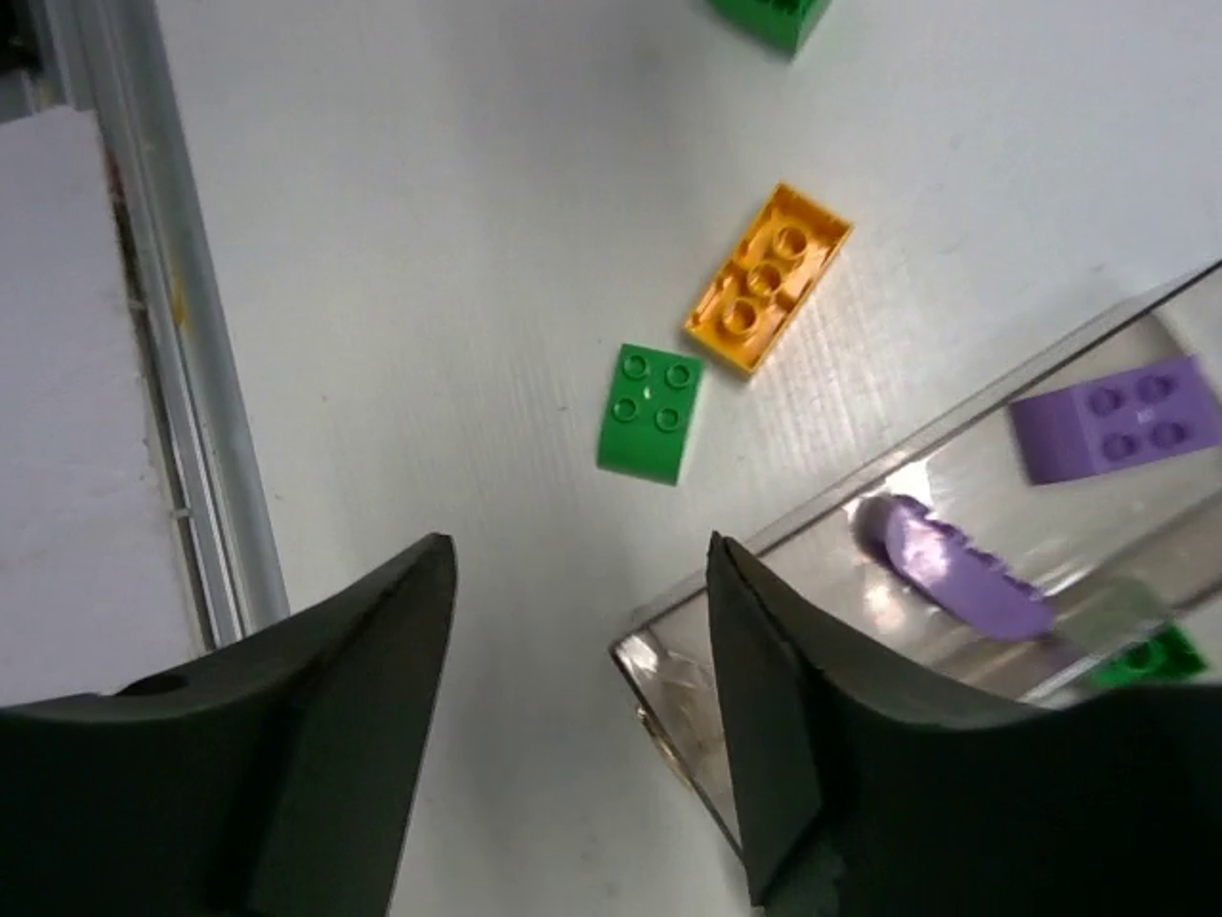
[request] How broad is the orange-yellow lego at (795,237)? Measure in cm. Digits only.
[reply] 3
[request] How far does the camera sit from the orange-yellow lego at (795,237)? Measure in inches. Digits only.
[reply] 11
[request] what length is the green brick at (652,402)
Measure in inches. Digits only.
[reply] 2
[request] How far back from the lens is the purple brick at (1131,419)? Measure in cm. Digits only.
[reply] 25
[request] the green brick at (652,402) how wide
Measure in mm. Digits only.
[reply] 31
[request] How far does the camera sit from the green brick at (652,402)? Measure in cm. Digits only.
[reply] 27
